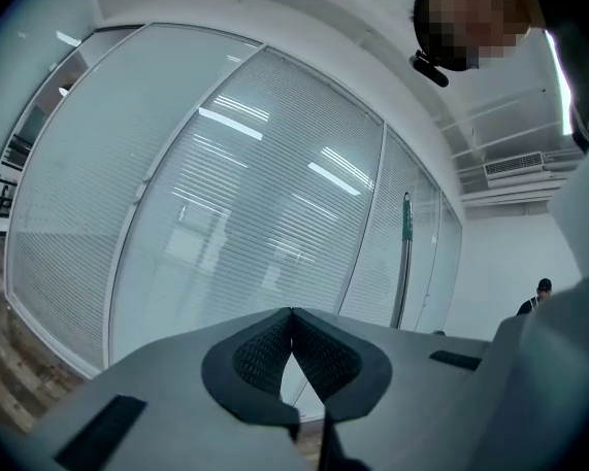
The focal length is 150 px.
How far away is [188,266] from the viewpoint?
1.717ft

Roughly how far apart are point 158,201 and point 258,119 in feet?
1.873

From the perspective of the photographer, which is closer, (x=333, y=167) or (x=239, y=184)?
(x=239, y=184)

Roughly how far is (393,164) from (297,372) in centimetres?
147.4

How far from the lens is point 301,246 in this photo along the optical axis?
2.286 ft

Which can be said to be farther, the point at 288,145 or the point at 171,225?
the point at 288,145

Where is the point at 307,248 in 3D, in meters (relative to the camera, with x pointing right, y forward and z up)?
(0.061, 0.707, -0.061)

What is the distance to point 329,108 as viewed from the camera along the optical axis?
776 mm

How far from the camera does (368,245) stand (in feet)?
2.771

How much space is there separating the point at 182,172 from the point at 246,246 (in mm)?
399

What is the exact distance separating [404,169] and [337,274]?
100.2 centimetres

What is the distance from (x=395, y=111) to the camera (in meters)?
1.038

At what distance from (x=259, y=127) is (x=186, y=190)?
0.431 metres

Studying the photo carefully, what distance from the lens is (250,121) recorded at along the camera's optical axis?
608mm

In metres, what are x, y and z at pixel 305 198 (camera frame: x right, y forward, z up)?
(0.053, 0.706, 0.172)

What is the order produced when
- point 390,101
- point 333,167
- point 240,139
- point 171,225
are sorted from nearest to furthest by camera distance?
point 171,225, point 240,139, point 333,167, point 390,101

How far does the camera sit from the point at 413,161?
109.8 cm

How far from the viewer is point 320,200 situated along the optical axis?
0.735 m

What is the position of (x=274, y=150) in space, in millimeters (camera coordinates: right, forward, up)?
(-88, 653, 386)

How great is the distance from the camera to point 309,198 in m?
0.715

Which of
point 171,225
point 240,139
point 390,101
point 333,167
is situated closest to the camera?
point 171,225

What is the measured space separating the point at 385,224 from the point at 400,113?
3.788 ft
